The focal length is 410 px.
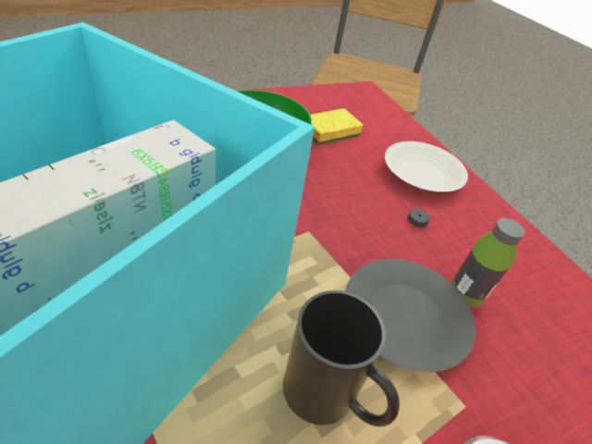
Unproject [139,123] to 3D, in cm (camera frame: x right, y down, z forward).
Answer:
(-18.2, -11.4, 48.0)

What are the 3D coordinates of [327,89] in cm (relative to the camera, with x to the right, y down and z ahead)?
(7.1, -29.3, 91.4)

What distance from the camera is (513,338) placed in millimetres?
495

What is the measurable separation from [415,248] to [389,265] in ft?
0.235

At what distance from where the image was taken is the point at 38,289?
0.962 feet

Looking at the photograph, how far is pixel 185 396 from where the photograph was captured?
0.395m

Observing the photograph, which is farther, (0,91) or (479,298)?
(479,298)

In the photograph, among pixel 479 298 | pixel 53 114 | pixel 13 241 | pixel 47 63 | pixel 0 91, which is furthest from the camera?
pixel 479 298

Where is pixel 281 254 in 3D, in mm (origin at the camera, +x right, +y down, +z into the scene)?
(-15, 35, 443)

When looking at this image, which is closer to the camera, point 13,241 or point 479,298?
point 13,241

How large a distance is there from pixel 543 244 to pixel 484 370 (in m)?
0.271

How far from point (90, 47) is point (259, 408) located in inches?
16.56

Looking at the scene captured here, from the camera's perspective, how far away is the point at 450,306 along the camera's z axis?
1.651 ft

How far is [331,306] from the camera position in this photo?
38.1cm

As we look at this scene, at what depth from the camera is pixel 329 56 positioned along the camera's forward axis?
6.232ft

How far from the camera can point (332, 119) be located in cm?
76.6

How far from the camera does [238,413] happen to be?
0.389m

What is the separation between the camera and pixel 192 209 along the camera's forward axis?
26.4 cm

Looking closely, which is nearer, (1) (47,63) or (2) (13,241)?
(2) (13,241)

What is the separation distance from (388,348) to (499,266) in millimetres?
158

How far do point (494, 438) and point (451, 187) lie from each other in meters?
0.403

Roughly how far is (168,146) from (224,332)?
18.4 centimetres

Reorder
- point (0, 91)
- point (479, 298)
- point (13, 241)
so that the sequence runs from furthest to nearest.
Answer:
1. point (479, 298)
2. point (0, 91)
3. point (13, 241)
